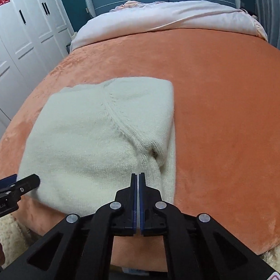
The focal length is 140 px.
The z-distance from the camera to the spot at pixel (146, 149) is 0.142 m.
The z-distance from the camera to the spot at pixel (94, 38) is 0.767 m.
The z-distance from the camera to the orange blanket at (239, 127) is 0.204 m.
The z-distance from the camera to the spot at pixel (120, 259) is 0.134 m.
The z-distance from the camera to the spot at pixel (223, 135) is 0.203 m.
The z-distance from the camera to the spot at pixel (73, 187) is 0.143 m.
